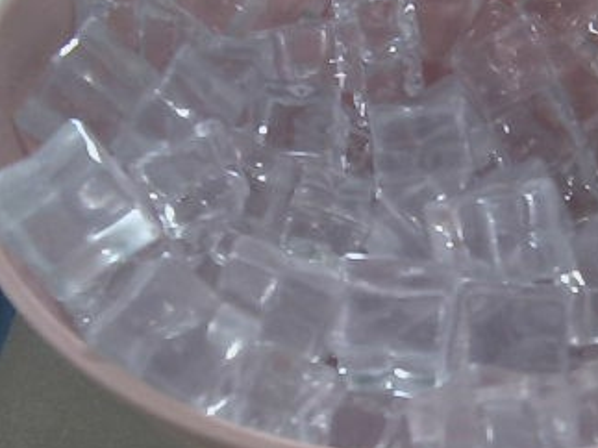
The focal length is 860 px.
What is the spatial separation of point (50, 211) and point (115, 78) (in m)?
0.050

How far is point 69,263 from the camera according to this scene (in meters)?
0.164

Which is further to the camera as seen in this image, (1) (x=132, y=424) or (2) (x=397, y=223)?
(1) (x=132, y=424)

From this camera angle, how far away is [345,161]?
224mm

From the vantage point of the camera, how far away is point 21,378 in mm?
256

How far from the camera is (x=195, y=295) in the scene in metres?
0.161

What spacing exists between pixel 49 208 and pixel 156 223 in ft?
0.065

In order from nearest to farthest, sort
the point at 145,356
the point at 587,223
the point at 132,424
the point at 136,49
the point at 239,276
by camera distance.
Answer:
the point at 145,356 → the point at 239,276 → the point at 587,223 → the point at 136,49 → the point at 132,424

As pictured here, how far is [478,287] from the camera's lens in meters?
0.167

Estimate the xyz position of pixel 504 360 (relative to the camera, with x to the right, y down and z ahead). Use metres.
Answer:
(0.039, 0.026, 0.158)

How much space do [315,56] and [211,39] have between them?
0.029 meters

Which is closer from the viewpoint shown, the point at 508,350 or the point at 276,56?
the point at 508,350

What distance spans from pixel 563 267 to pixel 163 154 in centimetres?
9.0

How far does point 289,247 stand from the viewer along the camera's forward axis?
197 millimetres

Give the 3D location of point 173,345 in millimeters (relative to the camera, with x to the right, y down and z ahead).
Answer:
(-22, 21, 152)

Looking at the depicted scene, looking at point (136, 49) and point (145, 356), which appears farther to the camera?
point (136, 49)

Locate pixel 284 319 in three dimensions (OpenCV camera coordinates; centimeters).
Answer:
(-0.3, 1.8, 16.6)

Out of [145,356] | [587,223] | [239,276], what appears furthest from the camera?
[587,223]

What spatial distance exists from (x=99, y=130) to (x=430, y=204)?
0.248 feet

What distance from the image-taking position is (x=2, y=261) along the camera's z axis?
15.7 cm

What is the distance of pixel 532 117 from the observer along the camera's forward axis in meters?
0.232

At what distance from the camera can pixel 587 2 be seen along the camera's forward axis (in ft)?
0.805

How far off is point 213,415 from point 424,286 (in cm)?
5.1
